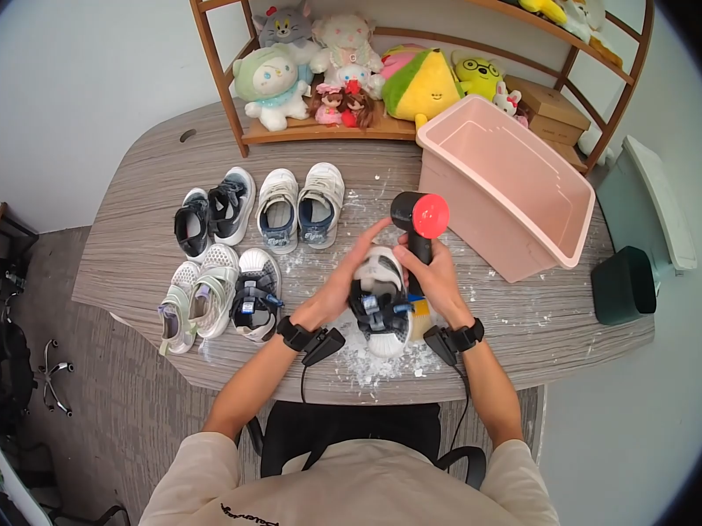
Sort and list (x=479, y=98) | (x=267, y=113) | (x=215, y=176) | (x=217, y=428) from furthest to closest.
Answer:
(x=215, y=176) → (x=267, y=113) → (x=479, y=98) → (x=217, y=428)

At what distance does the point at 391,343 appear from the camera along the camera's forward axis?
39.8 centimetres

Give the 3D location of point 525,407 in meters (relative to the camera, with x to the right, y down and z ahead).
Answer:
(0.911, 0.727, 1.019)

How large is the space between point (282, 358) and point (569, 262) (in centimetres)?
43.4

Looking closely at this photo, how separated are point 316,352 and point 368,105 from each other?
48.8cm

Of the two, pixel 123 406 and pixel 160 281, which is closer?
pixel 160 281

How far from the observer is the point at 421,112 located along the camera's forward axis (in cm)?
50.4

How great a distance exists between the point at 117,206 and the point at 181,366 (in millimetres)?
533

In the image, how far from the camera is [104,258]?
1.635ft

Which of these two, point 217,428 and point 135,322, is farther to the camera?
point 135,322

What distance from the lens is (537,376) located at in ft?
1.320

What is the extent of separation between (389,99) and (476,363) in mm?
547

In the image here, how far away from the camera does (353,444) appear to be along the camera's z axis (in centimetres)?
46.0

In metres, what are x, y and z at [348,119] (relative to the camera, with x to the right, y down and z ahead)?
(-0.001, -0.320, 0.544)

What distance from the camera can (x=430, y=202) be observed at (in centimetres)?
34.1

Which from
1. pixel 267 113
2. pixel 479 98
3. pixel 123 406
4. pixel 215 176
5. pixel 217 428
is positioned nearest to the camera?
pixel 217 428

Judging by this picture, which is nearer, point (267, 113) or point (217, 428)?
point (217, 428)

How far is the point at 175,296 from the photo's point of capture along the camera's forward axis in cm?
40.0

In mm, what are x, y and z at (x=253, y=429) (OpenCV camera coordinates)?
(-239, 425, 558)

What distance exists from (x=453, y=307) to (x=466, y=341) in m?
0.059

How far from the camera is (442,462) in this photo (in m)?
0.516

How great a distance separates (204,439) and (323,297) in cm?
25.1

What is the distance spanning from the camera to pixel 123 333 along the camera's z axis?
3.674 ft
